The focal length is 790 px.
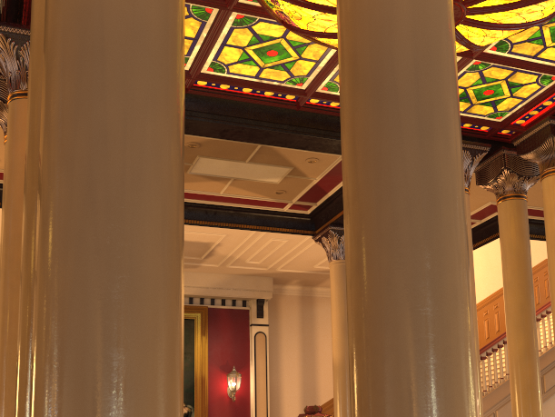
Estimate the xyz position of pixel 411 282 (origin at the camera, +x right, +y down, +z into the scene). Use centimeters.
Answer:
(36, 19, 206)

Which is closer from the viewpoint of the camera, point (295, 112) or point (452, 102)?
point (452, 102)

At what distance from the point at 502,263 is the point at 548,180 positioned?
116 centimetres

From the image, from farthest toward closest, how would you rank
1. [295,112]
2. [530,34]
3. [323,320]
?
[323,320]
[295,112]
[530,34]

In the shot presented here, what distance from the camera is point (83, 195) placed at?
1.83 metres

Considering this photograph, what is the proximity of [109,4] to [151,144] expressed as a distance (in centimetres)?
35

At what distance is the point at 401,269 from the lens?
6.80 ft

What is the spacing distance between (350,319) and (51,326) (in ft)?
2.67

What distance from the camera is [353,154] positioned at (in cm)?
227

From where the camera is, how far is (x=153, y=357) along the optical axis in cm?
176

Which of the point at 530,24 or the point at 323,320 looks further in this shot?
the point at 323,320

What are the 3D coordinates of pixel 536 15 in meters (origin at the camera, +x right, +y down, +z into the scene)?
(2.13, -1.57, 6.80)

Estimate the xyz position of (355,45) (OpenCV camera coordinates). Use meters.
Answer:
(0.22, -0.46, 2.35)

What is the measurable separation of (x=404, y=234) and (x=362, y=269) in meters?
0.14

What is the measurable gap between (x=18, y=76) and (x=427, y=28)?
535cm

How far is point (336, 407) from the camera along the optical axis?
448 inches

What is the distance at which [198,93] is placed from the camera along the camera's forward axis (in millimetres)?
8614

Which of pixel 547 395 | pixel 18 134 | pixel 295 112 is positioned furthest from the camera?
pixel 547 395

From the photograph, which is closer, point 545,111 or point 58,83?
point 58,83

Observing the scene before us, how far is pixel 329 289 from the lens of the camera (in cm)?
1757

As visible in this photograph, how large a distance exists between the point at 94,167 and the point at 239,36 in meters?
6.05

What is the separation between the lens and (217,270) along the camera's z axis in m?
15.9

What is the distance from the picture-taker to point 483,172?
9.82 m
